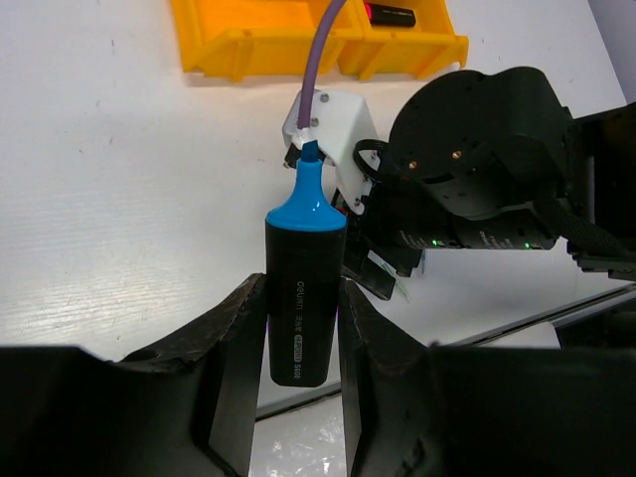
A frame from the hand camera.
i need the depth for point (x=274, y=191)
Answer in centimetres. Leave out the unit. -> 41.1
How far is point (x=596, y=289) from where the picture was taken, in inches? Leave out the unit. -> 21.3
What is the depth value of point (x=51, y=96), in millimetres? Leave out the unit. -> 357
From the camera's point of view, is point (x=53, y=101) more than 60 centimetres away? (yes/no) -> no
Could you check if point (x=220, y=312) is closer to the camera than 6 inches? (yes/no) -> yes
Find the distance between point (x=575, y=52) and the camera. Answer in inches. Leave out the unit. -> 25.6
